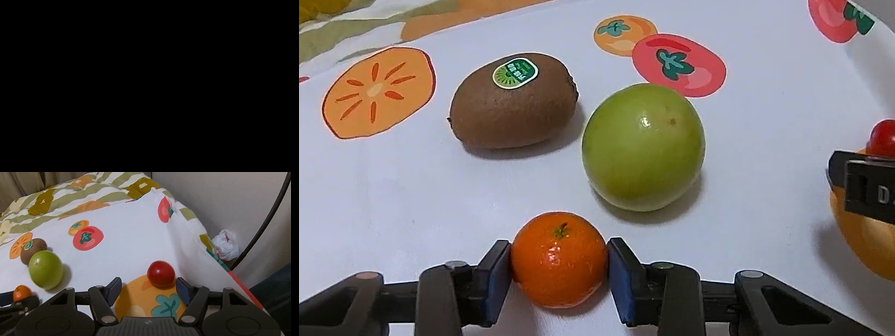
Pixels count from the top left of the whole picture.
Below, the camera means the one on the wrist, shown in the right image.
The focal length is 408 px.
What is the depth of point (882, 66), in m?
0.21
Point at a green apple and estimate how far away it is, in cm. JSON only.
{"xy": [642, 147], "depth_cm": 15.5}
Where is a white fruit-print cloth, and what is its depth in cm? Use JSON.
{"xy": [349, 193], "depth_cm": 19.8}
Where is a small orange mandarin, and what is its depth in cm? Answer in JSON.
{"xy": [559, 259], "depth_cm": 13.4}
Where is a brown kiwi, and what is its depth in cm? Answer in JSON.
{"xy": [513, 101], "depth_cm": 18.7}
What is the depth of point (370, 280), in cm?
9.5
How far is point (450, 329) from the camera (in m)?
0.07
